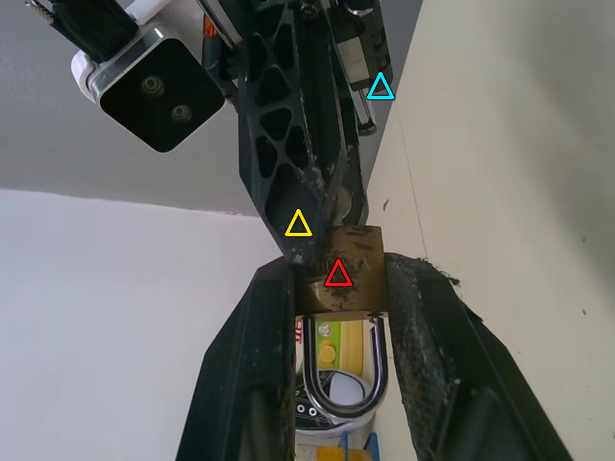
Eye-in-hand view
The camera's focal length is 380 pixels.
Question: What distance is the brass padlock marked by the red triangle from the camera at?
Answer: 9.5 cm

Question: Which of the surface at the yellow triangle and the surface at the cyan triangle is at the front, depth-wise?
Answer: the surface at the yellow triangle

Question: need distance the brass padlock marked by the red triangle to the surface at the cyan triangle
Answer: 9.3 cm

